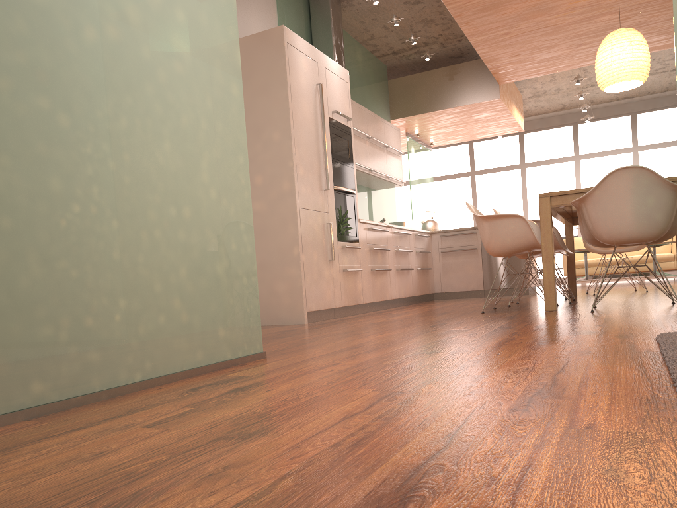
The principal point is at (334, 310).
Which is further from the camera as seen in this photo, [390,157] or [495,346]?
[390,157]

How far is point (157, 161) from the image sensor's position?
1.93 m

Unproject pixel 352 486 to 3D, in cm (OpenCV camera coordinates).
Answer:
(3, 24, 81)

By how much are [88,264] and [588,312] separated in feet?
10.0

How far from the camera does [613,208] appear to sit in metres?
3.56

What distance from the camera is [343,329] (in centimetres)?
374

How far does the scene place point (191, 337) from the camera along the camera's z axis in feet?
6.69

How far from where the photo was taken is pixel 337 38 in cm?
627

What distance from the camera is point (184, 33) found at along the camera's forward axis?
2.08 meters

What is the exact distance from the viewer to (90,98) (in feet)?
5.56

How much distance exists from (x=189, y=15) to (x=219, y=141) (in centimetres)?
45

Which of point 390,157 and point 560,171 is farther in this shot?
point 560,171

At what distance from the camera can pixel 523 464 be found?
0.86 meters

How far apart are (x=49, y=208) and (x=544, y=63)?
277 inches

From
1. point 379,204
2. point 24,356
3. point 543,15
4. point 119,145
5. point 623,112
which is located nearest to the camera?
point 24,356

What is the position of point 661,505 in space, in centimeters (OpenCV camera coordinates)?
(38, 23, 68)

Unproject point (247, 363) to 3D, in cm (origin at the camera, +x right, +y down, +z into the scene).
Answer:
(-34, 21, 230)

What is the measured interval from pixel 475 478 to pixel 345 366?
1212 mm

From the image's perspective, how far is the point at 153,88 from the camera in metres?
1.93

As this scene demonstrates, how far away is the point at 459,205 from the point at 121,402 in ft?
38.3

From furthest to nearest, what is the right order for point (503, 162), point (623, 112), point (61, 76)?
point (503, 162) > point (623, 112) > point (61, 76)

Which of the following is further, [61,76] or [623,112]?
[623,112]

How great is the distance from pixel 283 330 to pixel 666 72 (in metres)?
9.04
